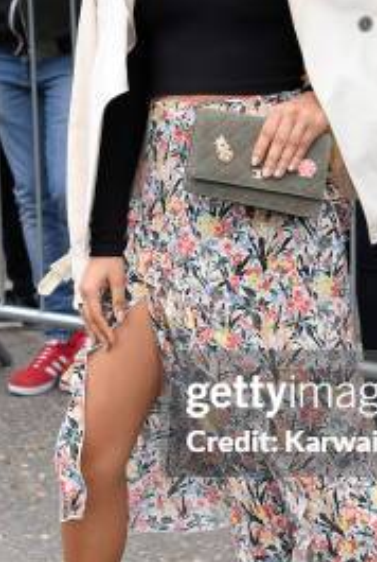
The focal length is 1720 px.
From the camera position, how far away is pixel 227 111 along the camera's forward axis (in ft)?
9.72

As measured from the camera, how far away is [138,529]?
329cm

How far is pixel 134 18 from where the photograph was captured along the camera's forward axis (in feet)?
9.87

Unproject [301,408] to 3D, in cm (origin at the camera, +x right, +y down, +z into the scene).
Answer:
(20, 23, 308)

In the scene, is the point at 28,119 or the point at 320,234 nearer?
the point at 320,234

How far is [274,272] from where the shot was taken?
3.01 m

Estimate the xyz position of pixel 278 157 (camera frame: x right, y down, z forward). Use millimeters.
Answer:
(152, -208, 2909)

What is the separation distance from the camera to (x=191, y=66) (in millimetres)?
2986

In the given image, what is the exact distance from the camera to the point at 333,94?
9.54ft

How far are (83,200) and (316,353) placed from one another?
0.50 m

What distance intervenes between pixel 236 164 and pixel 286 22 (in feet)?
0.85

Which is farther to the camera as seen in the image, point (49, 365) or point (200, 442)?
point (49, 365)

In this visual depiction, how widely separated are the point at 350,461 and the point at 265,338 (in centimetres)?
28

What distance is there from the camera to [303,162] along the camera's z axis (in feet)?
9.66

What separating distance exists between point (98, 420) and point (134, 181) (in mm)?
442

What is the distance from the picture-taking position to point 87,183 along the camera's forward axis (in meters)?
3.09

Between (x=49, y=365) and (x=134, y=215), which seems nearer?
(x=134, y=215)

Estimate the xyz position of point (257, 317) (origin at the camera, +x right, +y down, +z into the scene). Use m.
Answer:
(0.12, 0.06, 3.02)

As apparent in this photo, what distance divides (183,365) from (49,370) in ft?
7.69

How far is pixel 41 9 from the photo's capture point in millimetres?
5239

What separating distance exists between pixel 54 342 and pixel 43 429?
18.8 inches
